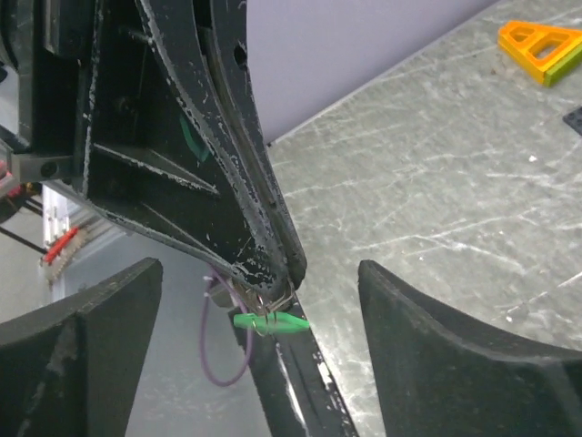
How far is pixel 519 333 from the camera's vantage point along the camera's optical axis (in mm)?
533

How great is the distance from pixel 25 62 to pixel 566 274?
0.63 m

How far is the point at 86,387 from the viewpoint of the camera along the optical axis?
0.09 meters

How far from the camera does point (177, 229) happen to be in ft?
0.45

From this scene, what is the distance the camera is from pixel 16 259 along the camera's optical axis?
7.296 feet

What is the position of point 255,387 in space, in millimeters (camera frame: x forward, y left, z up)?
(628, 58, -269)

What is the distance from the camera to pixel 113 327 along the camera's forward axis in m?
0.10

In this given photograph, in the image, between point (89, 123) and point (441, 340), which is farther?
point (89, 123)

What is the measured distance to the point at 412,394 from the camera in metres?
0.09

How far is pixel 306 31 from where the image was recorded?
724 millimetres

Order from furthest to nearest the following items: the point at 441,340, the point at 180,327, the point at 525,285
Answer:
the point at 180,327 → the point at 525,285 → the point at 441,340

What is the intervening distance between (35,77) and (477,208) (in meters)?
0.63

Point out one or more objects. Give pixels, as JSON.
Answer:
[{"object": "green key", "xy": [271, 320]}]

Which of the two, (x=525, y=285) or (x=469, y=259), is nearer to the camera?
(x=525, y=285)

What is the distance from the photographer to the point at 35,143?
0.424 feet

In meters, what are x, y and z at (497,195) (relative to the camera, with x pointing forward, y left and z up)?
(0.627, -0.321, 0.036)

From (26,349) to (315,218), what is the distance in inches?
26.46

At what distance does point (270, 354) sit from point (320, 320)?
0.325 ft
